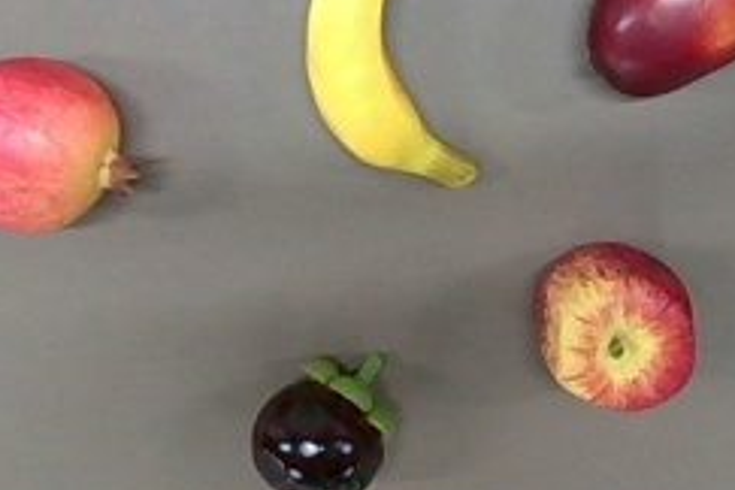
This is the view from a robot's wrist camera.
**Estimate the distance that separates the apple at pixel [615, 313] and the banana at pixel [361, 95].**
~14.4 cm

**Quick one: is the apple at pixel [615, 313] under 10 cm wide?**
yep

